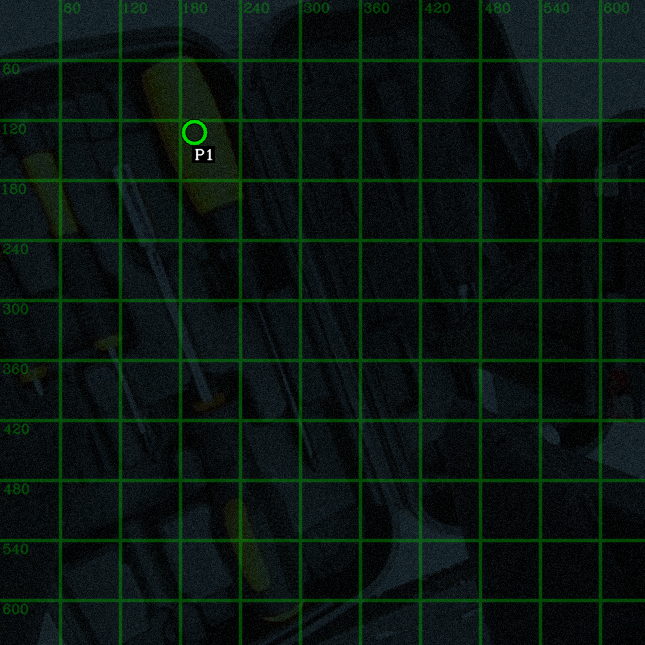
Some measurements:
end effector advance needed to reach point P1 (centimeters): 13.5
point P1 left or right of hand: left
